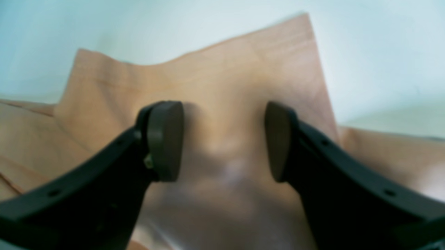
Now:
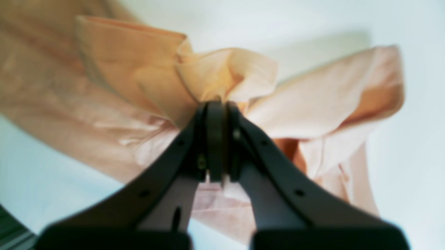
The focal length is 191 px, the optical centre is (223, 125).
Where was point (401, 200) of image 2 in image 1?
out of view
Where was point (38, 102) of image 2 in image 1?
out of view
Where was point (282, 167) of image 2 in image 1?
on the gripper
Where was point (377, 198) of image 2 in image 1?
out of view
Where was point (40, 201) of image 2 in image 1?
out of view
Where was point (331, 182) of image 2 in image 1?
out of view
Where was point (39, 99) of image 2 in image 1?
out of view
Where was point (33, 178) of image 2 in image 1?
out of view
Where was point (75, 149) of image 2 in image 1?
out of view
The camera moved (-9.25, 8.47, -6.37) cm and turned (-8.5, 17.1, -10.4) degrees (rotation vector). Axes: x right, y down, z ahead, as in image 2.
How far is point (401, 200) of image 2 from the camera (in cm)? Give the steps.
Match in image 1: out of view, so can't triangulate
Depth by eye ≈ 18.9 cm
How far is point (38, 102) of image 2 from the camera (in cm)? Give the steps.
Match in image 1: out of view, so can't triangulate
Depth by eye ≈ 16.5 cm
